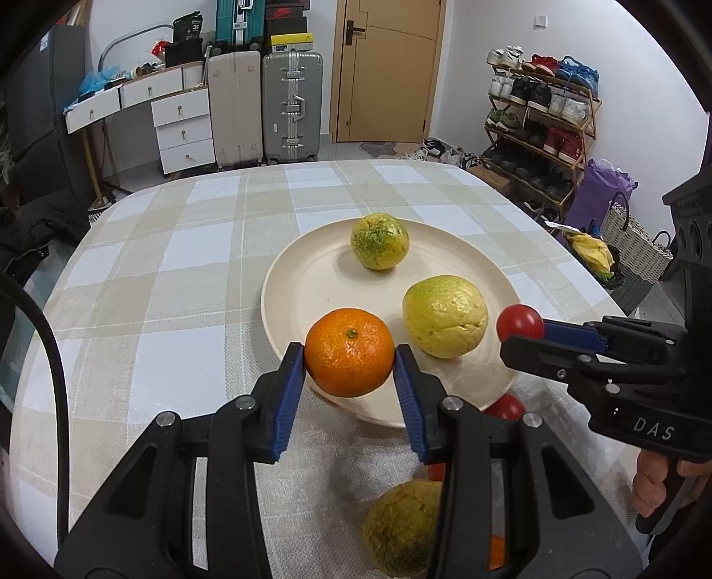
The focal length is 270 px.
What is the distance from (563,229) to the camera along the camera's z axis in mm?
749

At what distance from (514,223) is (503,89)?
5.401 ft

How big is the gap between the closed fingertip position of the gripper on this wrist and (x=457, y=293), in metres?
0.096

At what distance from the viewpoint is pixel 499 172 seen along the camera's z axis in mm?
1627

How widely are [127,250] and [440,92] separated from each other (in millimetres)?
3177

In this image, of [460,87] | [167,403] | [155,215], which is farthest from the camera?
[460,87]

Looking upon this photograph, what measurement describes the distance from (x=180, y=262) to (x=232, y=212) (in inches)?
4.58

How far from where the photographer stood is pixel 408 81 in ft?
7.219

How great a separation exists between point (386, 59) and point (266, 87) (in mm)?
1321

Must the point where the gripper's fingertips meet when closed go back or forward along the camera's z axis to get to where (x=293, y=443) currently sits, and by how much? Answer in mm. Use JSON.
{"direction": "forward", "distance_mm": 24}

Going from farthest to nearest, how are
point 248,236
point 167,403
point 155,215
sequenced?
1. point 155,215
2. point 248,236
3. point 167,403

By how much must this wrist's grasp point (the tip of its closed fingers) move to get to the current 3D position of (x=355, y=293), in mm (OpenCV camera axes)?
(6, -22, 125)

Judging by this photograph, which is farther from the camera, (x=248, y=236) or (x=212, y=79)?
(x=212, y=79)

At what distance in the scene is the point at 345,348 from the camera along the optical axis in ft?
0.358

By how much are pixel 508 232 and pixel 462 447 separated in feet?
1.327

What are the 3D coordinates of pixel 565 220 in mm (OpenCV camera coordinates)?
(1282, -350, 1216)

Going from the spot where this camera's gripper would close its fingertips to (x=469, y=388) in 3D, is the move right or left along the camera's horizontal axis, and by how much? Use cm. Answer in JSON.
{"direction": "right", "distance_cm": 9.1}

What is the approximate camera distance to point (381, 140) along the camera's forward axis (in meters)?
2.576

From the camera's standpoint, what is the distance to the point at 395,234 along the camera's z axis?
0.252 m

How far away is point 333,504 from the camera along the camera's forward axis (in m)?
0.125

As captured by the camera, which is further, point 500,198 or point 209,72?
point 209,72

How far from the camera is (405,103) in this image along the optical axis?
2.371 metres

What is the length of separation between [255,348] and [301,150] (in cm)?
195.5

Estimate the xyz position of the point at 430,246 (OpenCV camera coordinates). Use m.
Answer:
(0.096, -0.039, 0.311)

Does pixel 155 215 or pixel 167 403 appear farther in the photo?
pixel 155 215

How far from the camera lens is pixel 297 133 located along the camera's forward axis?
175.8cm

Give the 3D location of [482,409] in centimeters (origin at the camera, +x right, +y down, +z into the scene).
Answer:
(8.6, 8.4, 14.8)
